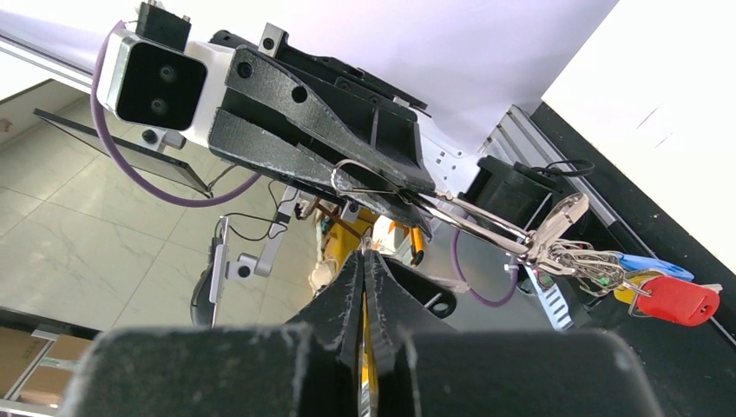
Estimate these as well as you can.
Q1. Depth of the surface at (454, 123) from the viewer? In mm, please. Number only.
A1. 716

Q2. I'd like the distance from the camera to the surface at (341, 250). In mm, please. Number only.
A2. 2827

Q3. Could you estimate how much farther the surface at (164, 139) is from the camera than the surface at (569, 363)? In mm, please. Number only.
A3. 641

Q4. Does the surface at (618, 43) sit beyond the 400 mm mark from the camera? (Y/N)
A4. Y.

Q5. What depth does the camera see the surface at (256, 237) at? In mm, please. Number only.
A5. 766

Q6. What's the depth of the surface at (82, 238) in this frame? In mm, please. Number only.
A6. 2414

